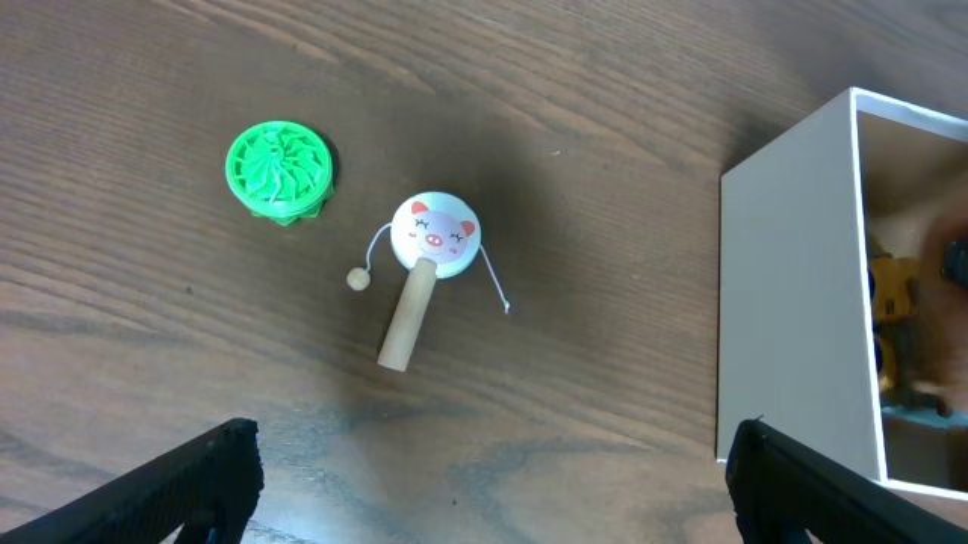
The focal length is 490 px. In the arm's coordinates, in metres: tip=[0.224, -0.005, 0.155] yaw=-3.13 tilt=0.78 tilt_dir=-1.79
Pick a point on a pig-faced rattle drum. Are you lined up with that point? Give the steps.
Pig-faced rattle drum: at (434, 227)
Spot straight below the gripper: (413, 431)
Error right in the picture ≈ 0.005 m
Error up in the picture ≈ 0.108 m
Picture right, in the arm's axes = (cos(yaw), sin(yaw)) = (cos(-3.13), sin(-3.13)) = (-1.000, -0.012)
Picture up, in the arm's axes = (-sin(yaw), cos(yaw)) = (0.012, -1.000)
Move = error right × picture right + error up × picture up = 0.005 × (-1.000, -0.012) + 0.108 × (0.012, -1.000) = (-0.004, -0.108) m
Goal = tip + move = (0.224, -0.005) + (-0.004, -0.108) = (0.220, -0.113) m
Distance to move = √((-0.004)² + (-0.108)²) = 0.108 m
Lined up (within 0.02 m)? 0.108 ≥ 0.02, so no
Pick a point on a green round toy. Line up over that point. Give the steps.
Green round toy: at (277, 160)
Spot straight below the gripper: (413, 431)
Error right in the picture ≈ -0.077 m
Error up in the picture ≈ 0.130 m
Picture right, in the arm's axes = (cos(yaw), sin(yaw)) = (cos(-3.13), sin(-3.13)) = (-1.000, -0.012)
Picture up, in the arm's axes = (-sin(yaw), cos(yaw)) = (0.012, -1.000)
Move = error right × picture right + error up × picture up = -0.077 × (-1.000, -0.012) + 0.130 × (0.012, -1.000) = (0.079, -0.129) m
Goal = tip + move = (0.224, -0.005) + (0.079, -0.129) = (0.303, -0.134) m
Distance to move = √(0.079² + (-0.129)²) = 0.151 m
Lined up already (within 0.02 m)? 0.151 ≥ 0.02, so no
